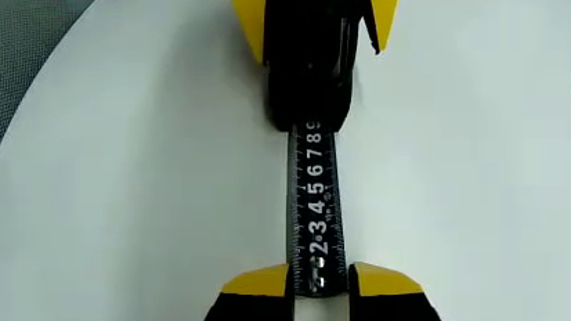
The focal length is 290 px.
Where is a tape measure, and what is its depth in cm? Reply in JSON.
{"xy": [317, 255], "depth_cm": 11.7}
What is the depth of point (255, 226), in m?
0.135
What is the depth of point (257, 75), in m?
0.194
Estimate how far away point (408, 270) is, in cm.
12.5
